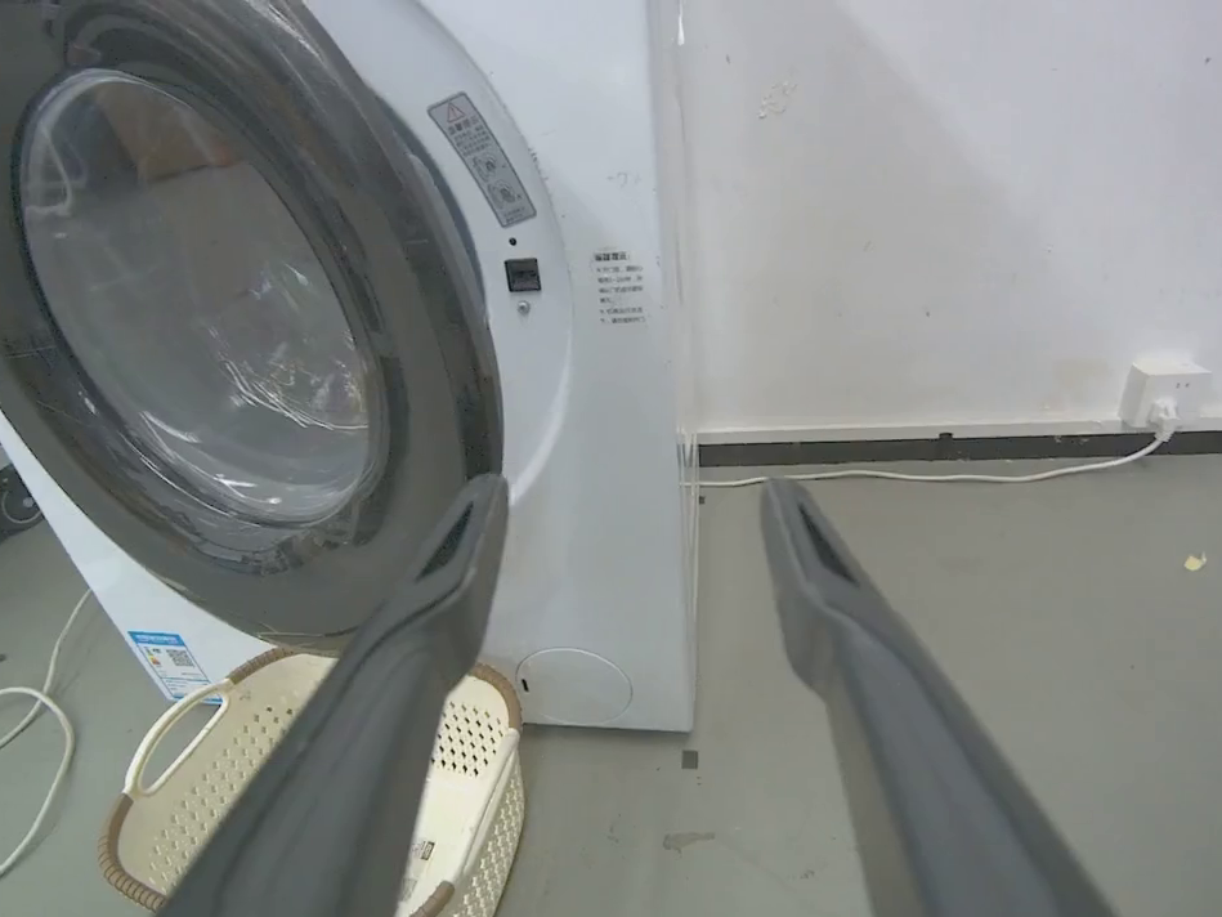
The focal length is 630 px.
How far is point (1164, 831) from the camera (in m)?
0.520
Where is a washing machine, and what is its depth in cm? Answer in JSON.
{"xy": [130, 217], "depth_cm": 45.7}
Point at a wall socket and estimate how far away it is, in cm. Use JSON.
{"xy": [1177, 381], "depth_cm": 90.3}
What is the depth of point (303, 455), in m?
0.546
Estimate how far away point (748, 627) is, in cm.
78.8
